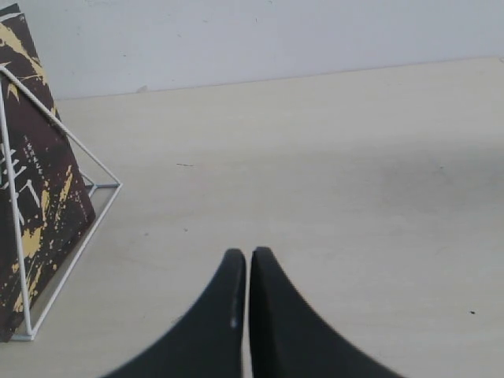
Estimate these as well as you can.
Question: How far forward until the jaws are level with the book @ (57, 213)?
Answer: Close to 0.209 m.

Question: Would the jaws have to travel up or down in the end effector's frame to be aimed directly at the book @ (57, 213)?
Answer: You'd move down.

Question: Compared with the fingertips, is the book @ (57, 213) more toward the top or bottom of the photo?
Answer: The book @ (57, 213) is closer to the top edge than the fingertips.

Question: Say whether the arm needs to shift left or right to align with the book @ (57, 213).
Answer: Confirmed: left.

